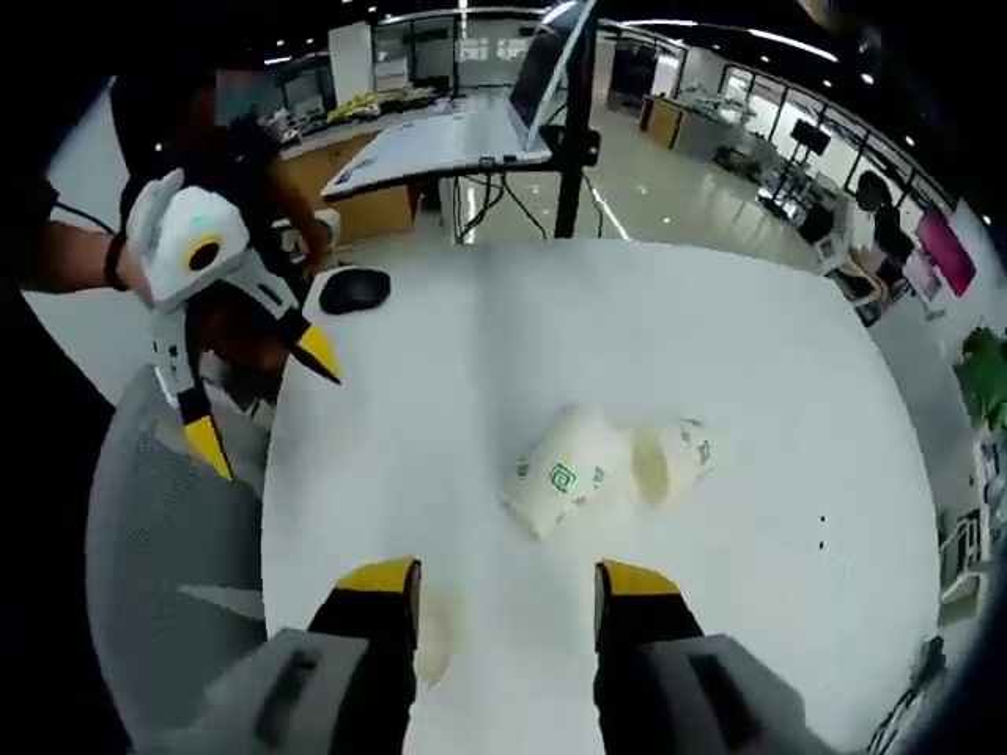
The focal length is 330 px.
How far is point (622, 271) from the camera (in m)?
0.420
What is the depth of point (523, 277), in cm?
40.3
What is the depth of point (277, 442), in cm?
28.8
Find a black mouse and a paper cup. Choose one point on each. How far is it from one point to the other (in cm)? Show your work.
Black mouse: at (354, 290), depth ≈ 36.5 cm
Paper cup: at (571, 464), depth ≈ 21.9 cm
Offset across the image ≈ 29.7 cm
Depth offset = 36.5 − 21.9 = 14.6 cm
Distance = √(offset across the image² + depth offset²) = √(29.7² + 14.6²) = 33.1 cm
